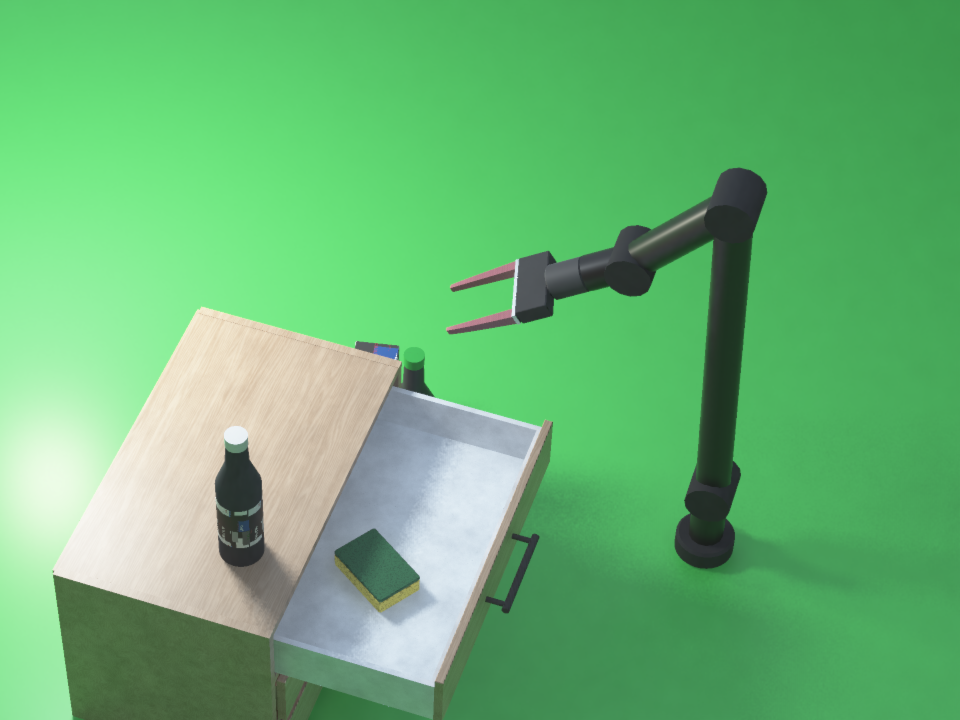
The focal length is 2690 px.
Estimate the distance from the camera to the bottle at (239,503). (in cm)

341 cm

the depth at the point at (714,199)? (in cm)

342 cm

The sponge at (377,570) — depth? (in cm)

360 cm

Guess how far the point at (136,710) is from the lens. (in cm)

366 cm

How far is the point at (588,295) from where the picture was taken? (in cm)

430 cm

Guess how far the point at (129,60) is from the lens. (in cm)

463 cm

